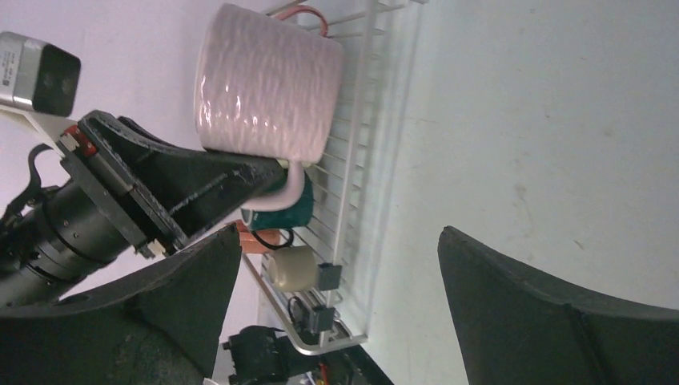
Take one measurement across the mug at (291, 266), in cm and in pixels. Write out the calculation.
Real span ~ 6.1 cm
Endpoints: (290, 247), (294, 291)
Span in pixels = sqrt((294 - 290)**2 + (291 - 247)**2) = 44 px
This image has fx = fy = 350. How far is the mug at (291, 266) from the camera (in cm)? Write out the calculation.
Depth = focal length * real span / span in pixels = 350 * 6.1 / 44 = 48.5 cm
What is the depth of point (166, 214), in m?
0.220
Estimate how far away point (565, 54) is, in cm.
24.2
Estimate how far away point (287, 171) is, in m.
0.272
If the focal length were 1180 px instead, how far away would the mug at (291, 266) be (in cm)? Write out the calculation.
Depth = focal length * real span / span in pixels = 1180 * 6.1 / 44 = 163.6 cm
